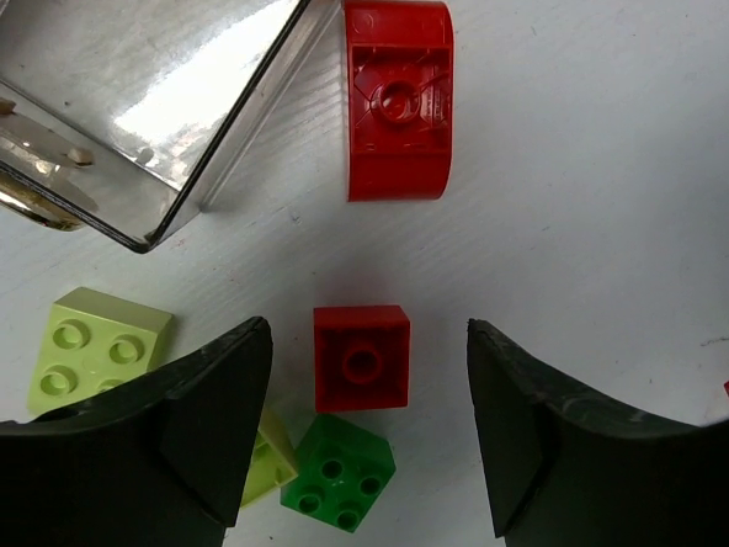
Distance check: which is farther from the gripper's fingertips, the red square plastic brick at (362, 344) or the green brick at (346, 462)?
green brick
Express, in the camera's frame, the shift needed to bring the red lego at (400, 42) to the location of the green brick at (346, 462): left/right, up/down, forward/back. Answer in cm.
1.8 to the left, then 13.5 down, then 3.1 forward
